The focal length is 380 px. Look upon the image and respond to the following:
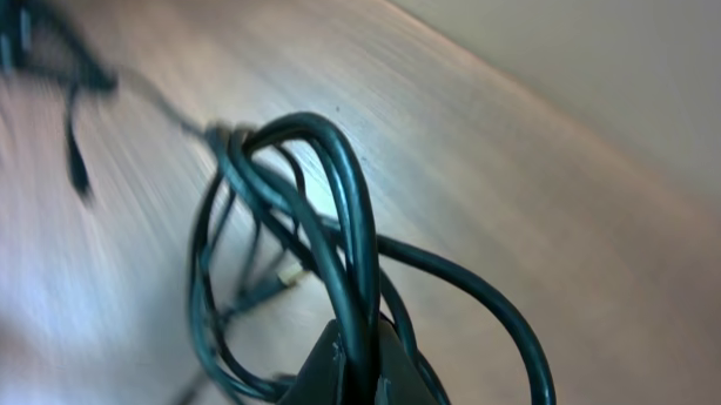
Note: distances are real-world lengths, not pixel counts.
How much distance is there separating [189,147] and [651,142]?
1.733 ft

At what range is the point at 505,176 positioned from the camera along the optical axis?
16.09 inches

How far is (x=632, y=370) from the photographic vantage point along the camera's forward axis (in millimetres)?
300

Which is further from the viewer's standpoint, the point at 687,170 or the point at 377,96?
the point at 377,96

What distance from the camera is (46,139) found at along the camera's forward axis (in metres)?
0.54

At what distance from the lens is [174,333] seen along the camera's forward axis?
364 mm

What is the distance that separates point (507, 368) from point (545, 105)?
0.31 m

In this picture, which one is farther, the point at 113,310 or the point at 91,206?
the point at 91,206

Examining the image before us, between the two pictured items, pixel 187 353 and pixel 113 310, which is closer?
pixel 187 353

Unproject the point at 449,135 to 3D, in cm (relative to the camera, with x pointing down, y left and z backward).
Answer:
(-7.9, -10.5, -44.8)

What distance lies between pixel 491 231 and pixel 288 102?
31.0 cm

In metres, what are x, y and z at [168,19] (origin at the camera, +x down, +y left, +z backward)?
(-0.321, 0.336, -0.661)

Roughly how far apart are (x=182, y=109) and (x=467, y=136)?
0.39 m

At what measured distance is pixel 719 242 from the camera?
34.3 cm

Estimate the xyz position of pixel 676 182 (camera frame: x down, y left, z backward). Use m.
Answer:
(-0.020, -0.319, -0.378)

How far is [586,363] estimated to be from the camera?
306 mm

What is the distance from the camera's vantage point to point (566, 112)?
1.453 feet

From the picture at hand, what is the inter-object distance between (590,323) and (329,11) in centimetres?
56.3

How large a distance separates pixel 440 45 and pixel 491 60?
0.250 ft

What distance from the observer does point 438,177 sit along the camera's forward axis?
16.49 inches

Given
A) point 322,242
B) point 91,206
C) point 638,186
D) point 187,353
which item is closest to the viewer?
point 322,242

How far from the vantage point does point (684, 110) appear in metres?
0.34

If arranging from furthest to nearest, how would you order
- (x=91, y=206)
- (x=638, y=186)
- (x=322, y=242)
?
1. (x=91, y=206)
2. (x=638, y=186)
3. (x=322, y=242)
